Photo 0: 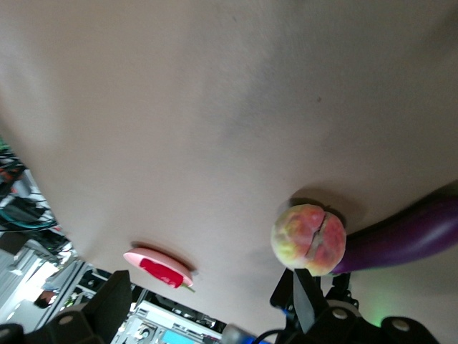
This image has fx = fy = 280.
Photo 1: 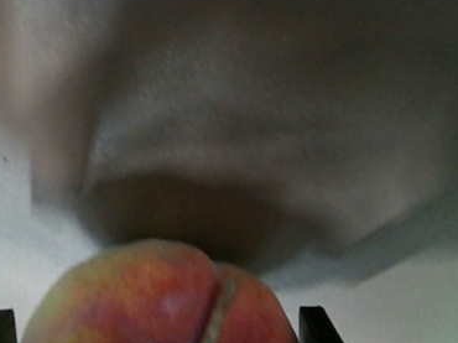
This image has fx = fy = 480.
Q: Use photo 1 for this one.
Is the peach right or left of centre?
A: left
